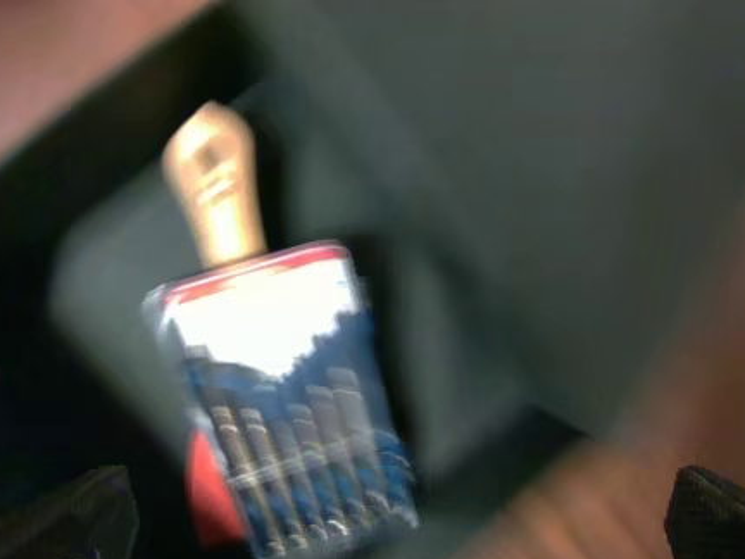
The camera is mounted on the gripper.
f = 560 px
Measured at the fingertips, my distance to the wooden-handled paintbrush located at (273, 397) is 14cm.
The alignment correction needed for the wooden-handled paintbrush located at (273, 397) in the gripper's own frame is 5cm left and 6cm down.
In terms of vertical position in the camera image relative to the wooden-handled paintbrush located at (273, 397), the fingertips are further down.
